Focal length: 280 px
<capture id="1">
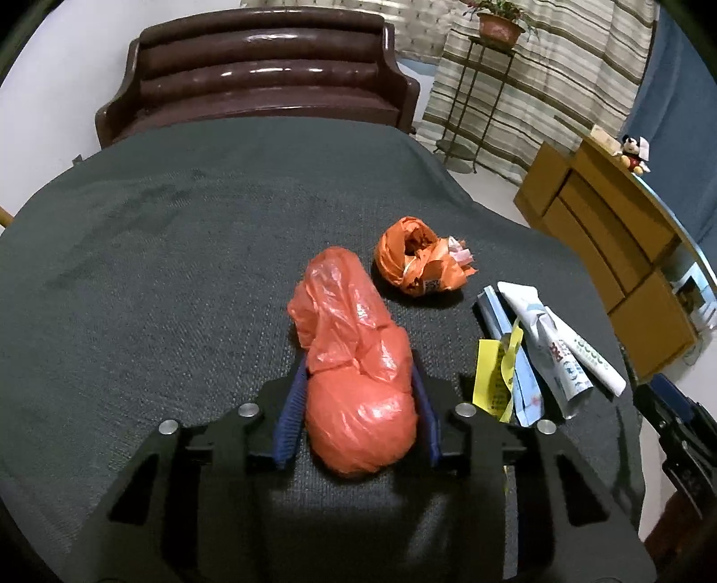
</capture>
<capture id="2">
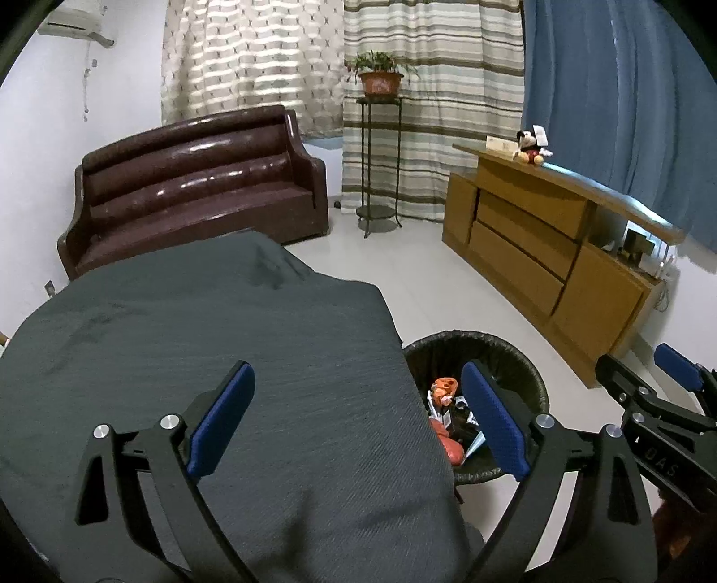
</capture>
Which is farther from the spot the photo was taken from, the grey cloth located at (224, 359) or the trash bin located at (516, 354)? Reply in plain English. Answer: The trash bin sits farther back.
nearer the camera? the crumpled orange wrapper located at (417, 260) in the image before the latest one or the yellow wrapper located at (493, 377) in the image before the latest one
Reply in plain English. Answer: The yellow wrapper is closest.
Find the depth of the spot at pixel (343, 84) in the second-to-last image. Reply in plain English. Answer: Somewhere near 1.468 m.
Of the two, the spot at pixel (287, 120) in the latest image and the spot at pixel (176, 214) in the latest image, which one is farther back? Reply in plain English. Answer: Probably the spot at pixel (287, 120) in the latest image.
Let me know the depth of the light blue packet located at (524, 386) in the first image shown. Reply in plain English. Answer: Roughly 0.131 m.
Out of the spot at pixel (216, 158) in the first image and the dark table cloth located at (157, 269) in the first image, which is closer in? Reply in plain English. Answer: That would be the dark table cloth located at (157, 269) in the first image.
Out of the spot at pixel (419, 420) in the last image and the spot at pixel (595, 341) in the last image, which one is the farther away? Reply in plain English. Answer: That's the spot at pixel (595, 341) in the last image.
